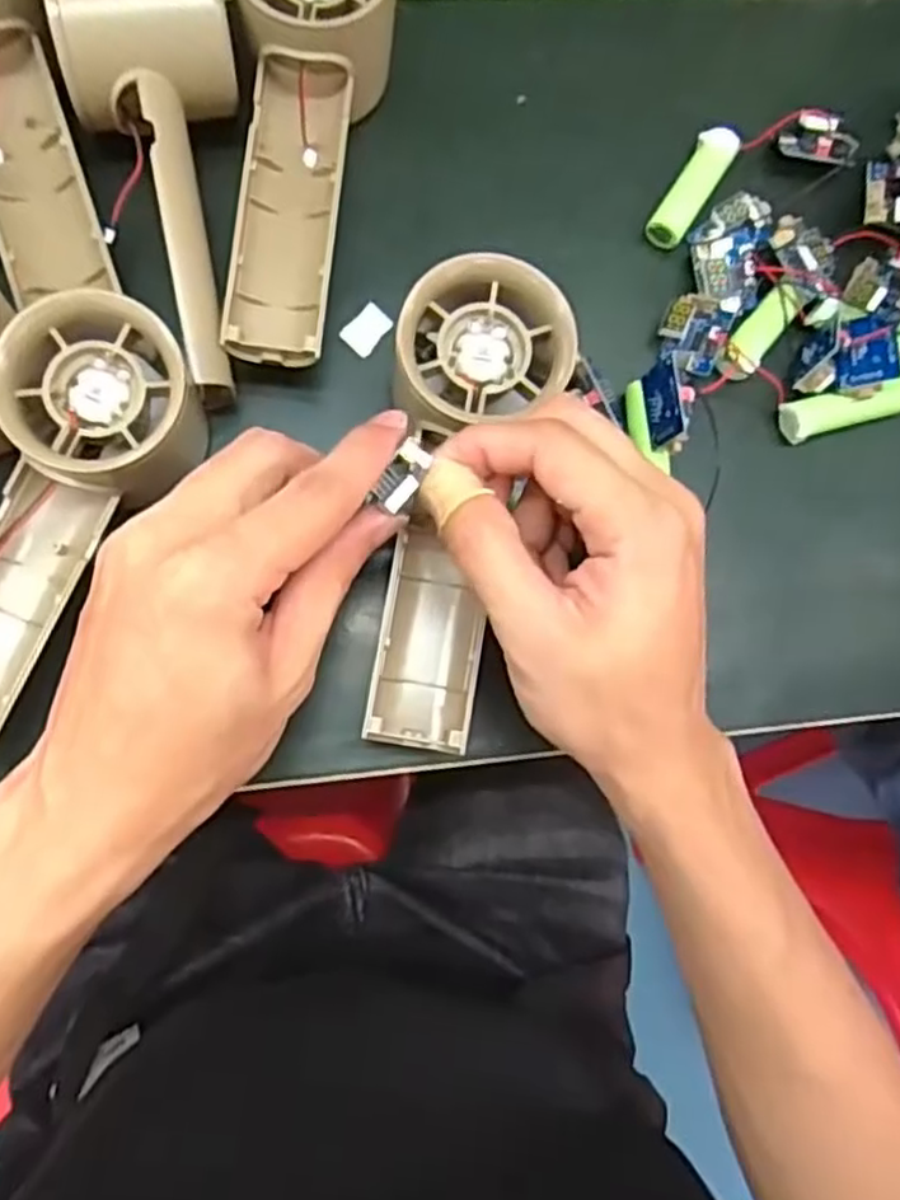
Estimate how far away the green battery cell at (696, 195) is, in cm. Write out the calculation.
Endpoints: (730, 127), (654, 246)
Real size ~ 5.6 cm
Size in the image = sqrt((730 - 654)**2 + (246 - 127)**2) = 141 px
Focal length ~ 860 px
Depth = focal length * real size / size in the image = 860 * 5.6 / 141 = 34.2 cm
